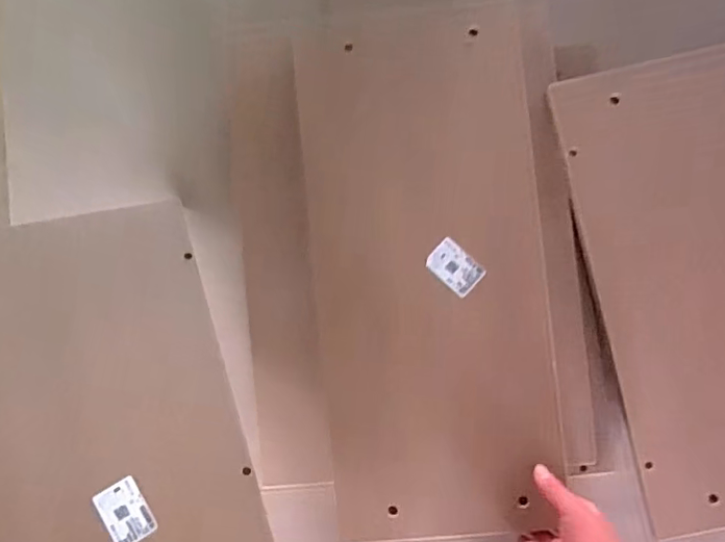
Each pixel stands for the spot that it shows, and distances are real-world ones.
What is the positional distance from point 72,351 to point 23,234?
0.447 ft

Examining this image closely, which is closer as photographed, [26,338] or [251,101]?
[26,338]

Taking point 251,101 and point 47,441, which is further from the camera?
point 251,101

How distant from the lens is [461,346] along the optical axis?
25.42 inches

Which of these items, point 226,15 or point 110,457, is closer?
point 110,457

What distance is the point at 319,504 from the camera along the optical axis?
0.63 metres

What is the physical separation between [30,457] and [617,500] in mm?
639

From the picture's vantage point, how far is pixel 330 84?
666mm

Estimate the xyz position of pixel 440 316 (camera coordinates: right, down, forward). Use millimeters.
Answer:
(87, 52, 649)

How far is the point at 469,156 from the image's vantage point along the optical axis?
661mm

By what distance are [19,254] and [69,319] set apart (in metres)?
0.09

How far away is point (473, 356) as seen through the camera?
645 mm

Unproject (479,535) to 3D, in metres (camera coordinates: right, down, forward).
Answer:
(0.130, 0.294, 0.638)

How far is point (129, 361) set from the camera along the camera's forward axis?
661mm

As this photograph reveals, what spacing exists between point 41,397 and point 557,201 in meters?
0.61

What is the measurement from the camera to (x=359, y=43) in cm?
66.9

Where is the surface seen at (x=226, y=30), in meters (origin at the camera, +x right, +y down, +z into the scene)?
(-0.170, -0.300, 0.726)

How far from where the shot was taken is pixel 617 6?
0.73m

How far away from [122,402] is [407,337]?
13.17 inches

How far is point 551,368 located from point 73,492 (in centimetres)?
53.7

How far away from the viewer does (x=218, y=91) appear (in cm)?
73.1
